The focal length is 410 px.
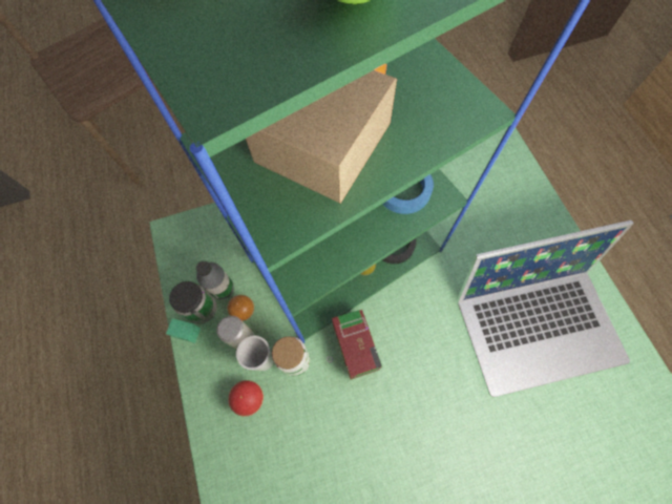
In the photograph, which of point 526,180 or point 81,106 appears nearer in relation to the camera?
point 526,180

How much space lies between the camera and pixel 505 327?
0.92m

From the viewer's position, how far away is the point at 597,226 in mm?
1787

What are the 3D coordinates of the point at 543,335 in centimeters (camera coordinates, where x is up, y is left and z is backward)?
(-18.8, -46.6, -91.2)

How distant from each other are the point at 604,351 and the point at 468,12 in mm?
865

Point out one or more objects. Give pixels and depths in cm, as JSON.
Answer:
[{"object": "box", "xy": [356, 344], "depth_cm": 85.1}, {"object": "block", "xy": [183, 331], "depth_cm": 89.5}, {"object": "jar", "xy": [291, 356], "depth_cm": 79.3}]

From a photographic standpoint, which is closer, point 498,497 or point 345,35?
point 345,35

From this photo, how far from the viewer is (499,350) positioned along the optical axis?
0.90 meters

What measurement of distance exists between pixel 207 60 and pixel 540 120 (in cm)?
210.8

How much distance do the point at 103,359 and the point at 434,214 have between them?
4.855 feet

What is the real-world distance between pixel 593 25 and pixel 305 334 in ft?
7.49

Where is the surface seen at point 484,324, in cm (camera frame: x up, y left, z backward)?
(-16.6, -33.8, -92.4)

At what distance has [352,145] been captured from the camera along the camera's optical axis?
0.45 metres

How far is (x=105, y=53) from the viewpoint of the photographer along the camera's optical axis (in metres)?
1.61

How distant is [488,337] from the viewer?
91.3 cm

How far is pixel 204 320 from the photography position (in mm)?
930

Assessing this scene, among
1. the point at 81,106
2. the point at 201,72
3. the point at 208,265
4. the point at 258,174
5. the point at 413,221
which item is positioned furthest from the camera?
the point at 81,106

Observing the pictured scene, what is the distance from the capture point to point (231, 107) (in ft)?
0.90
